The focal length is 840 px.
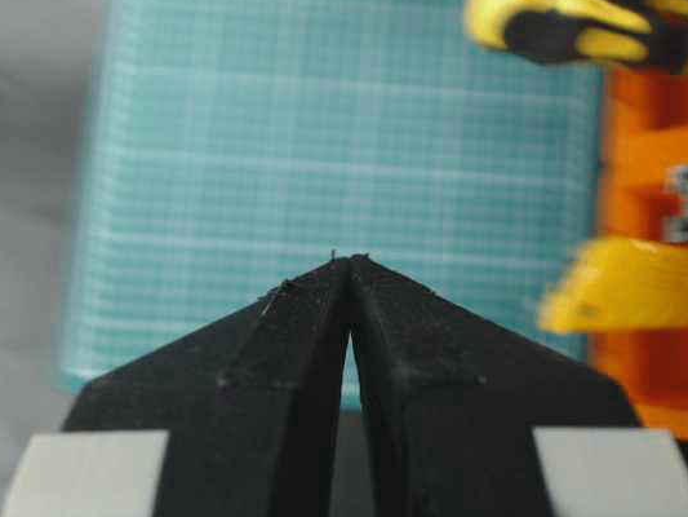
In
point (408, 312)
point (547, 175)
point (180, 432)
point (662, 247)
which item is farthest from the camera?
point (547, 175)

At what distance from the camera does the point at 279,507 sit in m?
0.078

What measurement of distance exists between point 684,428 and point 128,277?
0.263 m

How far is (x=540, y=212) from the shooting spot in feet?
1.398

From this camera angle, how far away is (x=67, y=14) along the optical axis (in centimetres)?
46.3

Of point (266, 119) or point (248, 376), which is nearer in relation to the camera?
point (248, 376)

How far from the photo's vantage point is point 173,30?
0.435 m

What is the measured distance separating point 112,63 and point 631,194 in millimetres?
268

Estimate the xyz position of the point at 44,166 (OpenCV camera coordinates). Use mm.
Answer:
(-167, -52, 467)

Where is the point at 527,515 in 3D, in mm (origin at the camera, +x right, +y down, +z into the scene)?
(17, 24, 79)

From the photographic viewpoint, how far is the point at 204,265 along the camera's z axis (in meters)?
0.420

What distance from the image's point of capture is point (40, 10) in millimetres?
464

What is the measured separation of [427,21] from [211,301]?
0.600 feet

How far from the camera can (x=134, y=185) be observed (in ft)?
1.393

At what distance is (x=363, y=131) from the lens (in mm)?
429

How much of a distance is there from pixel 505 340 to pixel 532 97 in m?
0.350

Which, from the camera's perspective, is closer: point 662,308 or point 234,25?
point 662,308

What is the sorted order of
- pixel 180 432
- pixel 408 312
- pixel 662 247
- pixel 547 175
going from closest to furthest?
pixel 180 432, pixel 408 312, pixel 662 247, pixel 547 175

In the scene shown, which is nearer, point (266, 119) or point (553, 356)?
point (553, 356)

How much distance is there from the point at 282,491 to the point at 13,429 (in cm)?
42.4

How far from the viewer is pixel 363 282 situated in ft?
0.434

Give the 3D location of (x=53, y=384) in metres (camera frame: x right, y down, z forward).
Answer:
(-0.160, 0.069, 0.461)

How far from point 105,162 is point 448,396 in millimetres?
370
